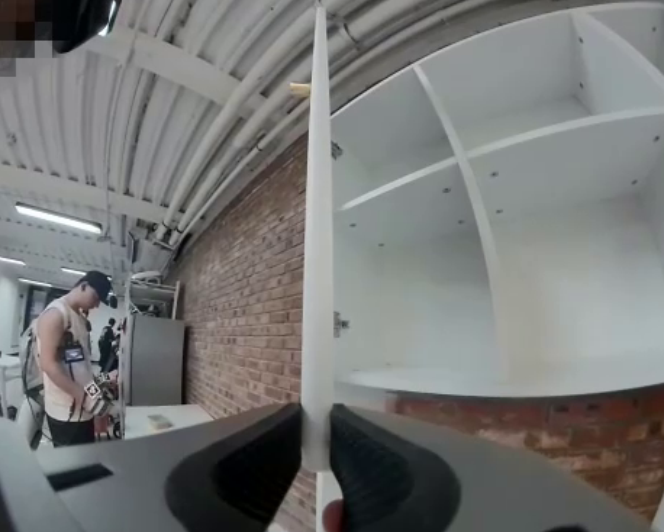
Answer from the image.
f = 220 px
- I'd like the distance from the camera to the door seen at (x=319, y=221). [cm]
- ~12.6 centimetres
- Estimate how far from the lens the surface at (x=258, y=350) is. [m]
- ~1.028 metres
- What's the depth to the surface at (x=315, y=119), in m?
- ~0.152 metres
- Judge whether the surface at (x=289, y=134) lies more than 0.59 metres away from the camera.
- yes
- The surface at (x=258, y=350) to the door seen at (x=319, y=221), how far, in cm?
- ~107.6 centimetres
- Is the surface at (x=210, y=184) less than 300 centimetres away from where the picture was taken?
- yes
